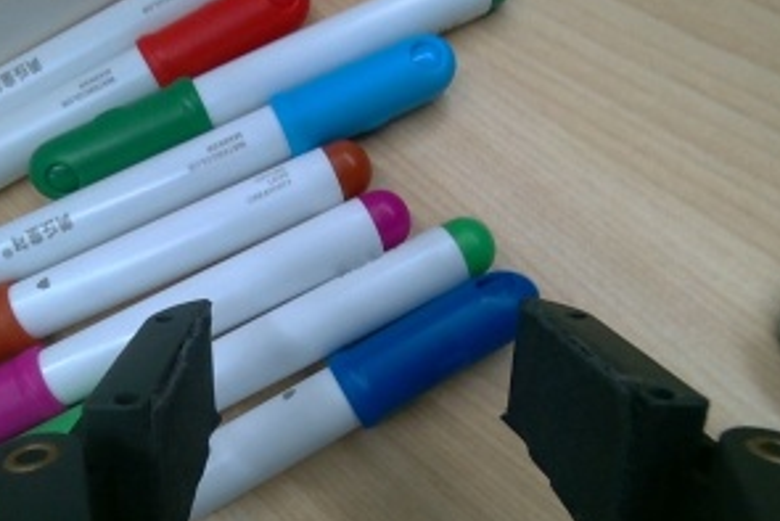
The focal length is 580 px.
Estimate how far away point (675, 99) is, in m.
0.146
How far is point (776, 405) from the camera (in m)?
0.124
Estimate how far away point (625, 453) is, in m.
0.067
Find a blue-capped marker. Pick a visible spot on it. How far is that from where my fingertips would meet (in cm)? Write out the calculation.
Where the fingertips would meet: at (359, 332), depth: about 11.2 cm
Blue-capped marker: at (345, 104), depth: about 13.8 cm
Ahead = object depth - fingertip depth = 13.8 - 11.2 = 2.6 cm
Right of the fingertips: about -0.1 cm
Down from the fingertips: about -5.3 cm
Distance = sqrt(ahead^2 + right^2 + down^2) = sqrt(2.6^2 + (-0.1)^2 + (-5.3)^2) = 5.9 cm
